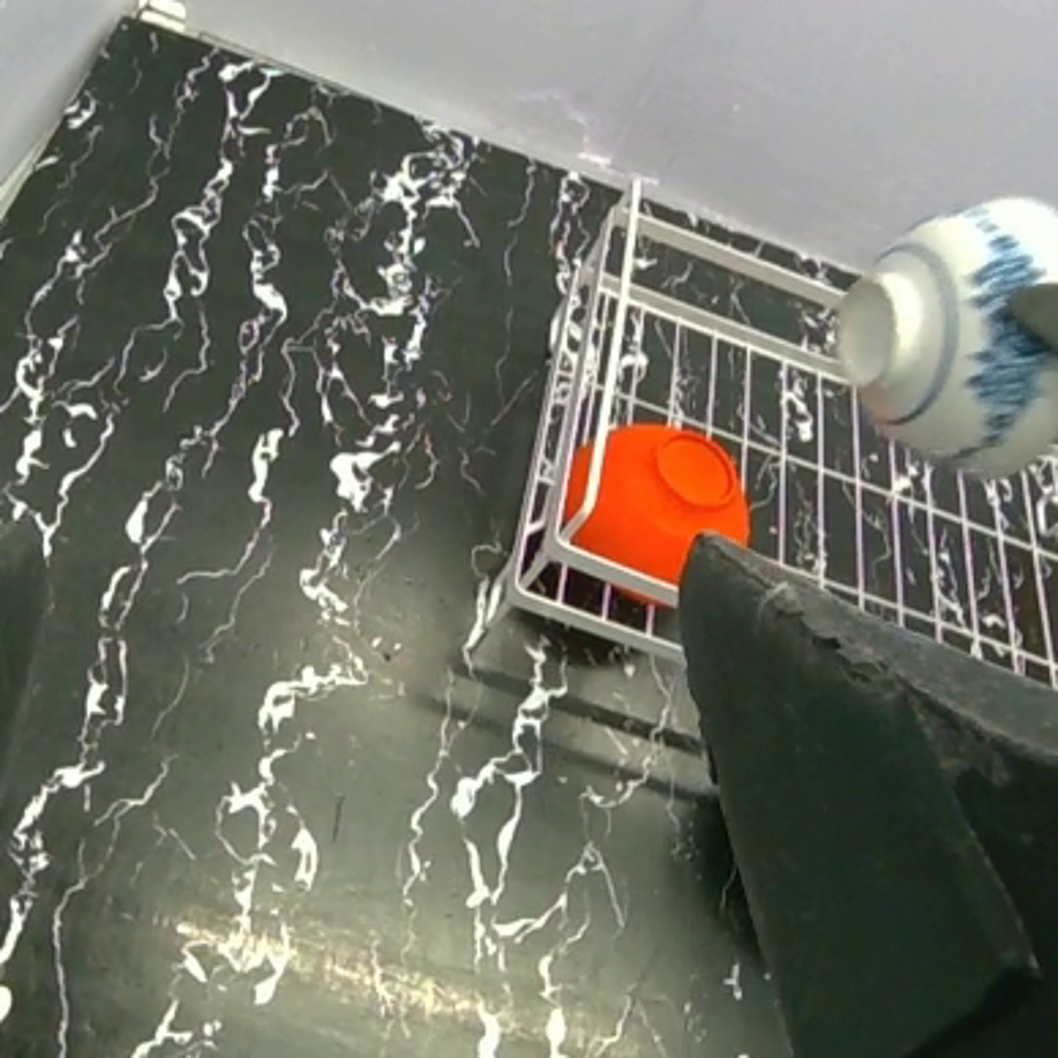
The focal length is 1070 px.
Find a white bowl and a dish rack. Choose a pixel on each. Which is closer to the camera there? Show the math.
White bowl: at (947, 369), depth ~ 41.5 cm
Dish rack: at (1002, 568), depth ~ 73.5 cm
Comparison: 41.5 < 73.5
Closer to the camera: white bowl
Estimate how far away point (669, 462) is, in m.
0.583
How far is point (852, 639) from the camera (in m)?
0.104
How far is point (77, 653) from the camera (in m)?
0.533
